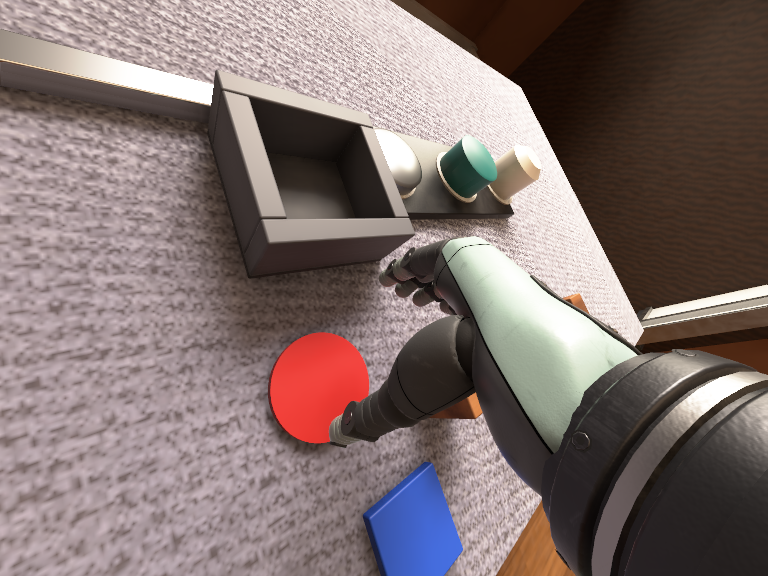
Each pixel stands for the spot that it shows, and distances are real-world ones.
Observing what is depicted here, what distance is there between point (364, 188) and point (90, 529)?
0.316 m

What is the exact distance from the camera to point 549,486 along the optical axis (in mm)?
63

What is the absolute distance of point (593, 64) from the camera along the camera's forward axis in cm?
193.5

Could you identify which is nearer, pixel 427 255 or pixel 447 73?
pixel 427 255

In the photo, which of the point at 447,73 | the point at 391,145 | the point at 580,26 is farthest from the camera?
the point at 580,26

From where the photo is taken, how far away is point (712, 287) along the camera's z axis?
169.6 centimetres

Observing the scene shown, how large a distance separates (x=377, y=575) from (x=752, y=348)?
3.330 m

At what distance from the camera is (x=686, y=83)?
164.3cm

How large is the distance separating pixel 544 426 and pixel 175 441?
0.720 feet

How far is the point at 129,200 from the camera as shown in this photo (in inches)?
8.38

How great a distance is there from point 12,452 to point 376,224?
261mm

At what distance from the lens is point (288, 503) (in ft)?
0.676

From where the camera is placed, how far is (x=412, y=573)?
22.8 centimetres

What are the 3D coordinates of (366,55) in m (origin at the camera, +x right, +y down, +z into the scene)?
(-0.030, -0.400, 0.484)

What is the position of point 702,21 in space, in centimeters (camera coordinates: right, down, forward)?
(177.1, -148.2, 156.4)

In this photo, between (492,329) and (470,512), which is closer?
(492,329)

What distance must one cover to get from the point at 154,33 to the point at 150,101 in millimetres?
101

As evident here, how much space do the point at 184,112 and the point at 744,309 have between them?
2047mm

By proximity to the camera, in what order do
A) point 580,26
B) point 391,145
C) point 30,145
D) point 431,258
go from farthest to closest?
point 580,26 > point 391,145 > point 30,145 > point 431,258

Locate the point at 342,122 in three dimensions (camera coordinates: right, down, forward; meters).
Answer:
(-0.042, -0.168, 0.285)

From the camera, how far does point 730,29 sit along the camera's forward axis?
1500 mm

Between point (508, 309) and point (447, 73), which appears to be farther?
point (447, 73)

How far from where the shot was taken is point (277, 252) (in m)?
0.210
